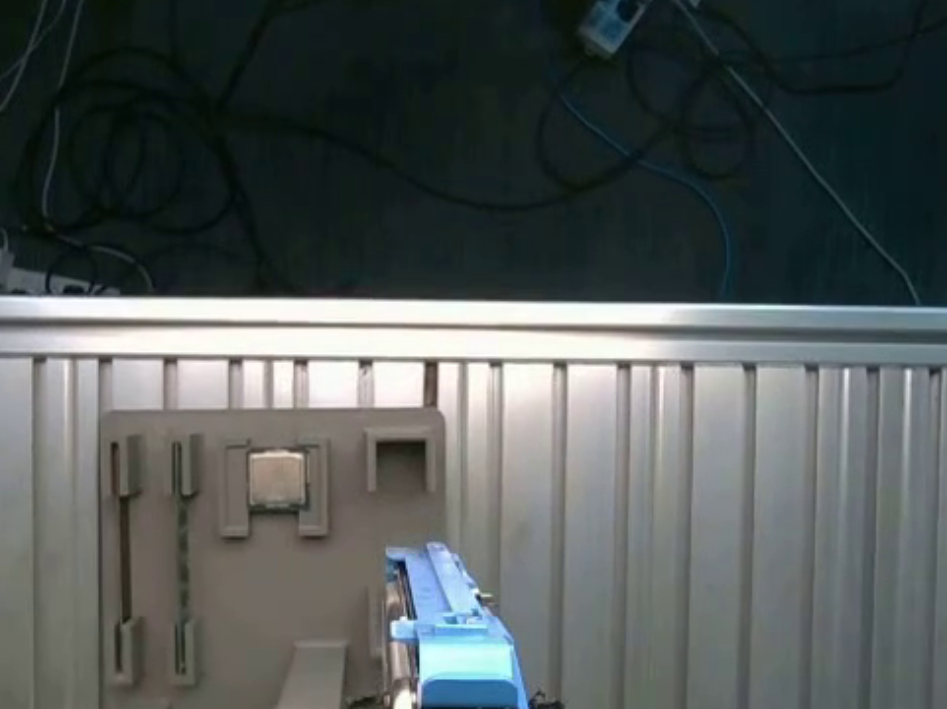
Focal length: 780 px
Before I do anything, I need to know how wide the square chip near (278, 481) is. Use centimetres. Digits only. Answer: 3.3
How far is the grey parts tray near (217, 623) from where the picture was taken? Use centimetres. Digits only. Answer: 46.8
What depth would a depth sensor at the camera report for the disk near (432, 595)? Use centimetres. Digits only. Answer: 18.6
Using depth, how far is the disk near (432, 595) from the ribbed table near (758, 546)? Use centimetres. Digits only. Answer: 36.8
